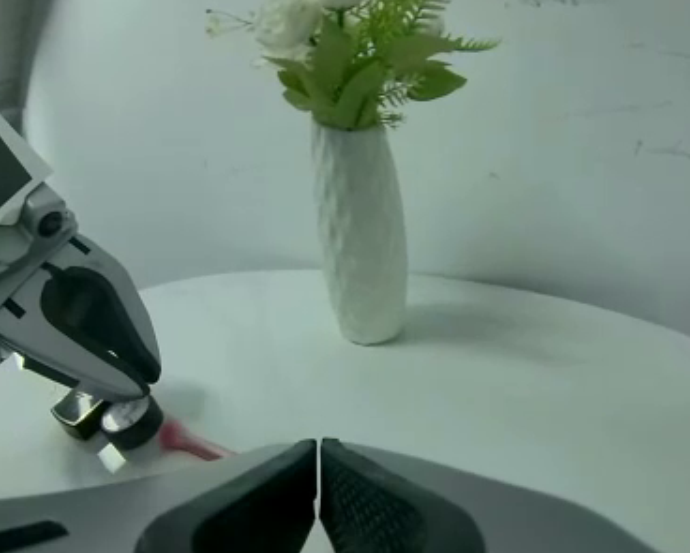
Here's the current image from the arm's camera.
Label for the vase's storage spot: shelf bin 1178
How far back from the lens is the surface at (x=242, y=328) (metres)?
0.308
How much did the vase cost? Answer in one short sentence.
I can't tell the vase's price from the photo.
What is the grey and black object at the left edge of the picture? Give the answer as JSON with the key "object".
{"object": "robot gripper"}
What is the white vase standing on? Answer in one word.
Table
Compute the norm of the vector from the surface at (x=224, y=60) to the surface at (x=113, y=433). (Unit: metres)
0.549
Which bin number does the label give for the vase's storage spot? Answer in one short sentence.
The label gives bin 1178.
camera to the tall white vase at (x=360, y=248) longer than camera to the surface at (x=464, y=321)?
nope
